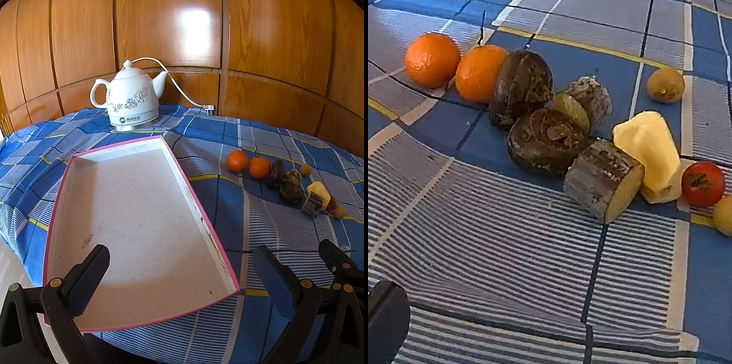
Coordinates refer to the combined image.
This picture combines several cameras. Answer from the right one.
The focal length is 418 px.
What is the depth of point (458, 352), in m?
0.14
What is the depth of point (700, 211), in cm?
23.3
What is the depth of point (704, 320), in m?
0.18
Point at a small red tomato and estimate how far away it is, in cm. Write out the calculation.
Pixel: (703, 182)
Edge pixels: (703, 162), (703, 208)
Span in pixels = 208 − 162 = 46 px
Real span ≈ 2.6 cm
Depth = focal length × real span ÷ span in pixels = 418 × 2.6 ÷ 46 = 23.6 cm
